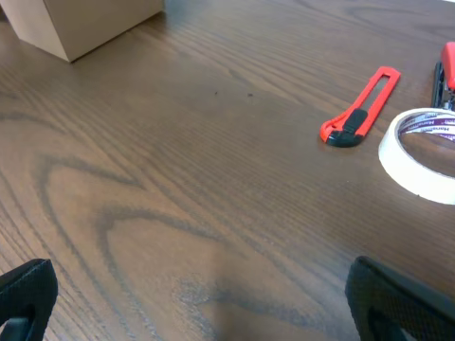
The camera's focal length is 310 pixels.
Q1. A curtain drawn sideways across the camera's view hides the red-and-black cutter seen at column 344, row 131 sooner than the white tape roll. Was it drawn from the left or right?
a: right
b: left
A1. b

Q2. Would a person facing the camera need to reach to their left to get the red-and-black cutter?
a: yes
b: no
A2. a

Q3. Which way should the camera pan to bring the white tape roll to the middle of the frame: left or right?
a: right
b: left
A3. a

